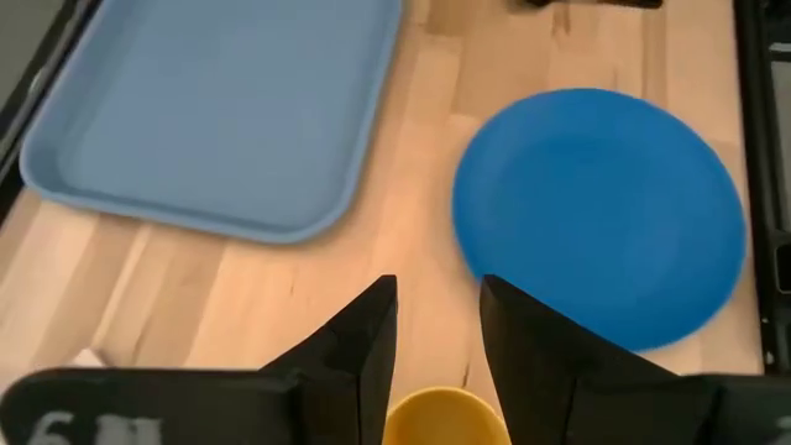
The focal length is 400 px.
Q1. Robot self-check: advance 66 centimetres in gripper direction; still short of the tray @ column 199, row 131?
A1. Nope

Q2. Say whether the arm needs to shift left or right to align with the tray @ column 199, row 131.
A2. For the tray @ column 199, row 131, it's left.

